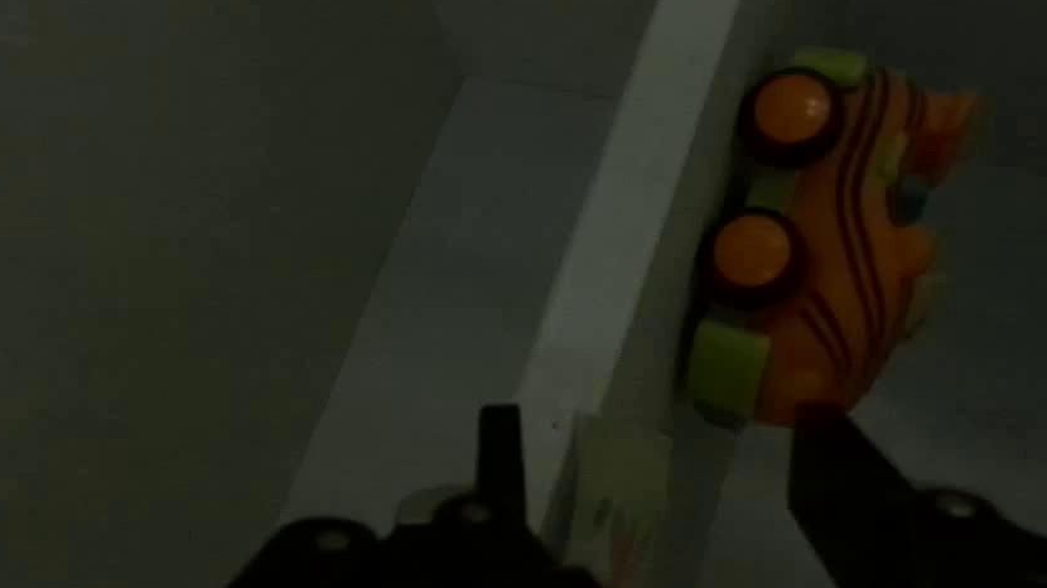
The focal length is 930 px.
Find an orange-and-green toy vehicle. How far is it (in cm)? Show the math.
Position in the image: (820, 282)
Endpoints: (775, 423), (874, 68)
Size in the image = sqrt((874 - 775)^2 + (423 - 68)^2) = 369 px
True size: about 11.0 cm
Distance = focal length * true size / size in the image = 930 * 11.0 / 369 = 27.7 cm
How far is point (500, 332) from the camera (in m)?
0.640
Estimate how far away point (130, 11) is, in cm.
41.7
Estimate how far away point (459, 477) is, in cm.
61.5
